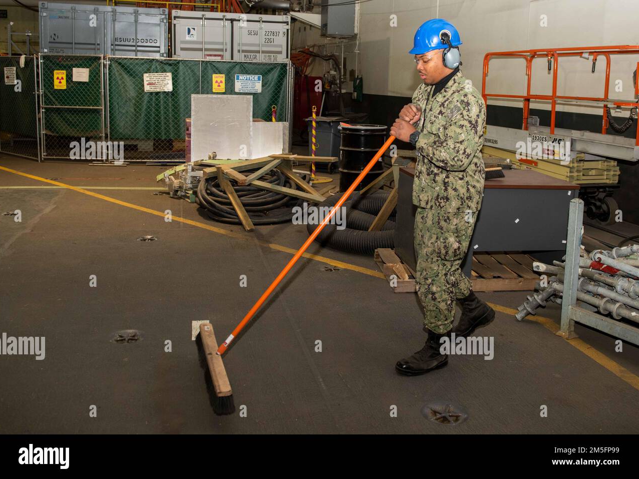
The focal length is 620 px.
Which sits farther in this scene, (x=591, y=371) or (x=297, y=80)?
(x=297, y=80)

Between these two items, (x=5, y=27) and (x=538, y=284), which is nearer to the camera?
(x=538, y=284)

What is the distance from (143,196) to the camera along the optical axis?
10.3 metres

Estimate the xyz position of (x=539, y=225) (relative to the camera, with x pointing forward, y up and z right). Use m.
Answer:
(5.75, 0.12, 2.03)

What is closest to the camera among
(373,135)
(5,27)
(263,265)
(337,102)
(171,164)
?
(263,265)

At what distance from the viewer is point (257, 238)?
25.8ft

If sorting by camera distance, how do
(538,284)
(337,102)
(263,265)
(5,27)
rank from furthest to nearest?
1. (5,27)
2. (337,102)
3. (263,265)
4. (538,284)

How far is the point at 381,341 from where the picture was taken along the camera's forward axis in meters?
4.84

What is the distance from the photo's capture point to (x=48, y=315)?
5.20m

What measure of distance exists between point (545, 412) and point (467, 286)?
1034 millimetres

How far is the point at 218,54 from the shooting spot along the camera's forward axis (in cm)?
1612

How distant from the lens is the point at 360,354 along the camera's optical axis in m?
4.59

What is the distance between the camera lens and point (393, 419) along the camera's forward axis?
144 inches

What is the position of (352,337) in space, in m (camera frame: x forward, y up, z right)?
(4.89, -0.77, 0.26)

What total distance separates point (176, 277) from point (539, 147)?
500 cm

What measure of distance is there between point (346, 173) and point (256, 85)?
198 inches

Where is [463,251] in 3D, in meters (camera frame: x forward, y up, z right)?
(4.15, -0.08, 0.96)

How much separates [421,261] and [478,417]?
3.55ft

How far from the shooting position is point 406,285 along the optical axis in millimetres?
5958

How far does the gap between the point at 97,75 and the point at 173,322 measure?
34.1ft

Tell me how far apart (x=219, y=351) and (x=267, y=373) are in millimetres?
368

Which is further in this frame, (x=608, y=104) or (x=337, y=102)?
(x=337, y=102)

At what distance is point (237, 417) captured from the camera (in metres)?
3.66
